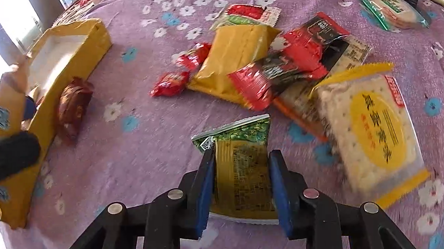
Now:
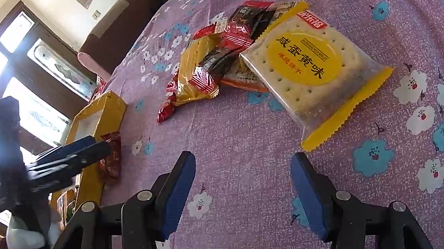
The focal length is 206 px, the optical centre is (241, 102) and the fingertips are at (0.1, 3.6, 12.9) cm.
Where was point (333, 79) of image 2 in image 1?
[395, 169]
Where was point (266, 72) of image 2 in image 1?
[343, 129]
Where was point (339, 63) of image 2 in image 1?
[404, 154]
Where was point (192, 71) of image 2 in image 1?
[235, 64]
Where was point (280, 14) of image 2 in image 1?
[353, 52]
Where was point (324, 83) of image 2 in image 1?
[388, 169]
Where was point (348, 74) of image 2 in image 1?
[405, 167]
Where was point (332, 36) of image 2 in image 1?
[404, 119]
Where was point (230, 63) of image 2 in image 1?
[292, 82]
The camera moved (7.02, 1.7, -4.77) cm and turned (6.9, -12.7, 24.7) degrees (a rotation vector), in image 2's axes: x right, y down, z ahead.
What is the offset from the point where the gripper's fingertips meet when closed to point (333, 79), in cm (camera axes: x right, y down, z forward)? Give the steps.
Match in image 1: (395, 169)
Lens distortion: too large to triangulate
Depth by eye ≈ 12.0 cm
Right of the camera ≈ 5.9 cm
Down from the camera ≈ -1.4 cm
Offset = (right, down, depth) - fingertips = (5.9, -1.4, 12.0) - (0.1, 3.6, 12.9) = (5.8, -5.0, -0.9) cm
Would the fingertips close on that exact spot? no
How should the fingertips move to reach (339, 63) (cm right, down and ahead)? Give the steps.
Match in image 1: (404, 154)
Lens distortion: too large to triangulate
Depth by eye ≈ 12.2 cm
Right of the camera ≈ 6.4 cm
Down from the camera ≈ -2.6 cm
Offset = (right, down, depth) - fingertips = (6.4, -2.6, 12.2) - (0.1, 3.6, 12.9) = (6.3, -6.2, -0.7) cm
Would the fingertips close on that exact spot? no
